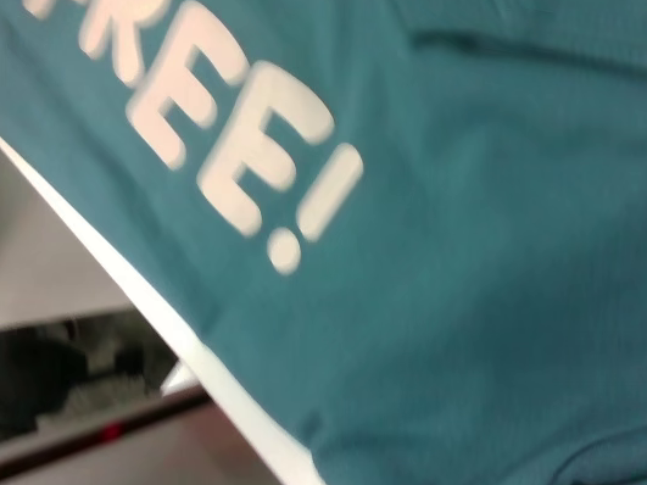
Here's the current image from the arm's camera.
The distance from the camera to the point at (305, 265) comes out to 10.6in.
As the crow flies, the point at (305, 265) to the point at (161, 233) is 2.9in.
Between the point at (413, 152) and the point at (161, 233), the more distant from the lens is the point at (161, 233).
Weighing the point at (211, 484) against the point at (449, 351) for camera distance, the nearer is the point at (449, 351).
